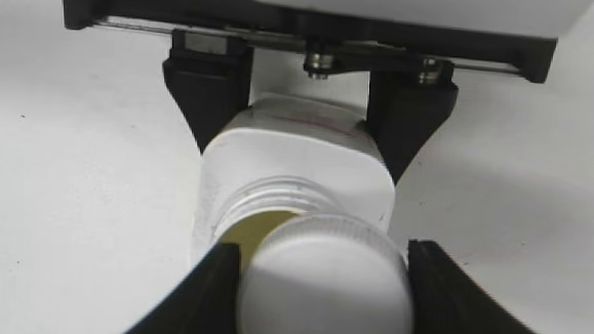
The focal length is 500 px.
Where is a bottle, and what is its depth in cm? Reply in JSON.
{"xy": [298, 185], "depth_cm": 13.6}
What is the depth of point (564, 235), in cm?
25.2
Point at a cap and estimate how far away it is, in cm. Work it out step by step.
Position in the image: (324, 305)
Edge pixels: (237, 306), (411, 306)
Size in pixels = 411 − 237 = 174 px
True size ≈ 3.8 cm
Depth = focal length × true size / size in pixels = 500 × 3.8 / 174 = 10.9 cm
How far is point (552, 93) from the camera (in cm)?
24.1
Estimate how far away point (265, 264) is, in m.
0.108
